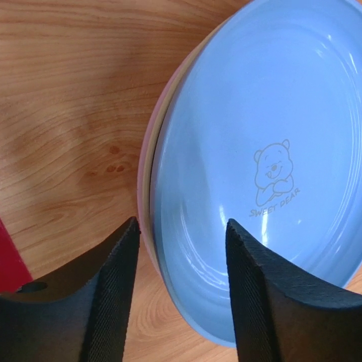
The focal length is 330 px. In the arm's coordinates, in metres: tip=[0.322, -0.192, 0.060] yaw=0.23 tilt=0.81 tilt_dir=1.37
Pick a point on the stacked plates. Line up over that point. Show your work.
Stacked plates: at (288, 106)
Going straight down, the gripper lands at: (168, 216)
Offset right in the picture ≈ 0.079 m
Offset up in the picture ≈ 0.058 m
Picture right, in the arm's axes = (cos(yaw), sin(yaw)) = (cos(0.23), sin(0.23)) = (0.974, 0.228)
Picture up, in the arm's axes = (-sin(yaw), cos(yaw)) = (-0.228, 0.974)
Move = offset right * picture right + offset up * picture up = 0.079 * (0.974, 0.228) + 0.058 * (-0.228, 0.974) = (0.064, 0.075) m
Goal = tip + move = (0.322, -0.192) + (0.064, 0.075) = (0.386, -0.117) m
Distance to move = sqrt(0.064^2 + 0.075^2) = 0.099 m
Lined up before moving (within 0.02 m)? 0.099 >= 0.02, so no
